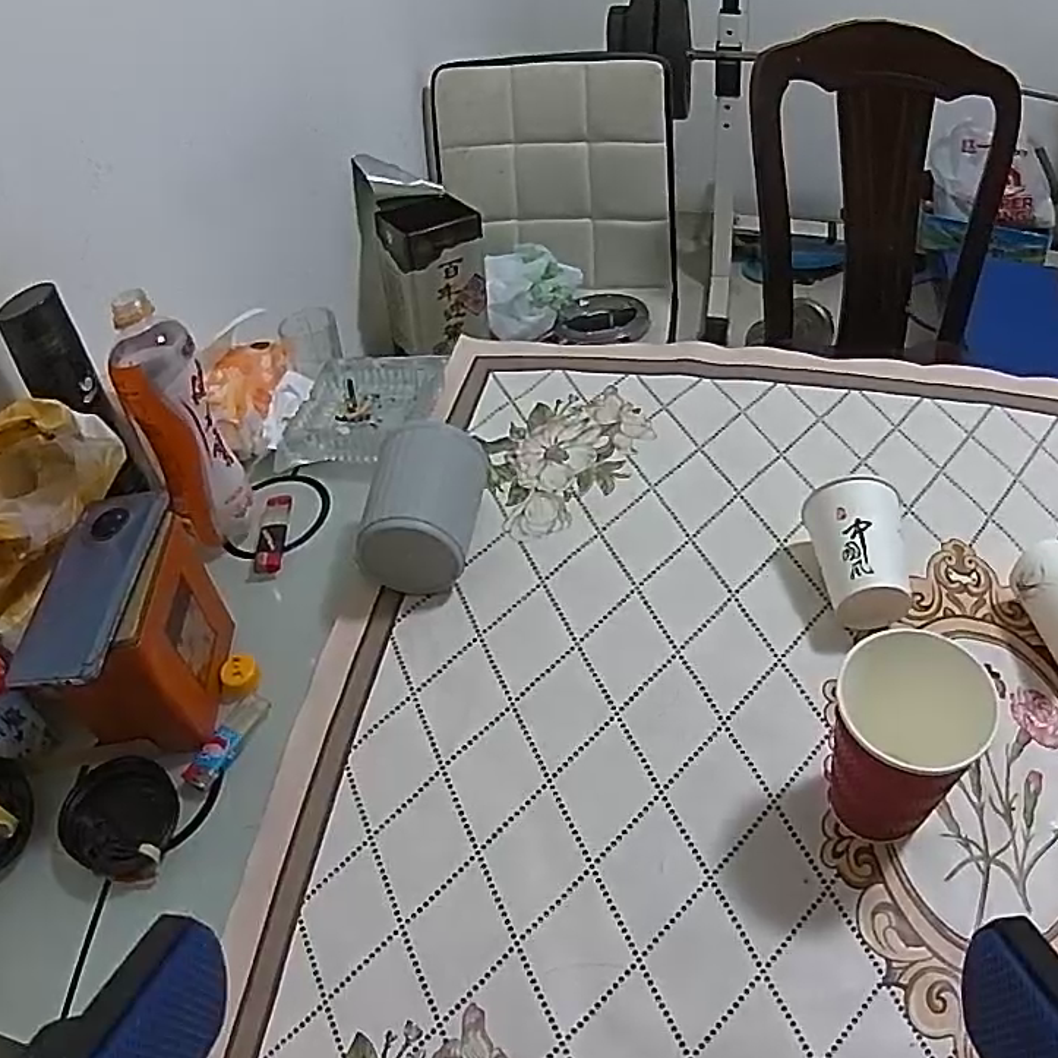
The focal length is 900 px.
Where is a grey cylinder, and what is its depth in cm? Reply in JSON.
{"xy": [430, 469], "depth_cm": 61.6}
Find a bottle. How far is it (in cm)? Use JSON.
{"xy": [154, 363], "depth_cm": 55.9}
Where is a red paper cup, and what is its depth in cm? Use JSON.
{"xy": [918, 706], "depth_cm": 44.6}
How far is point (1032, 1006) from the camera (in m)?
0.09
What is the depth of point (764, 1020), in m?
0.44
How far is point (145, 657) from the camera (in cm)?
49.7
